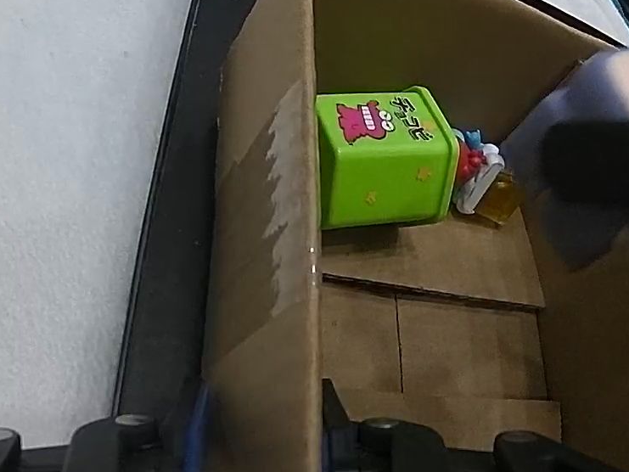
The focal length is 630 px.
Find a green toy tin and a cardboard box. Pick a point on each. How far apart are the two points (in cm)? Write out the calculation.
Green toy tin: pixel (387, 146), depth ~ 20.6 cm
Cardboard box: pixel (458, 327), depth ~ 25.0 cm
Offset in the image plane ~ 7.7 cm
Depth offset = 25.0 - 20.6 = 4.4 cm
Straight-line distance = sqrt(offset in the image plane**2 + depth offset**2) = sqrt(7.7**2 + 4.4**2) = 8.9 cm
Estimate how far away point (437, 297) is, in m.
0.253
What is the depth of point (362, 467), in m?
0.098
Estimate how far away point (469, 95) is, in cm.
23.9
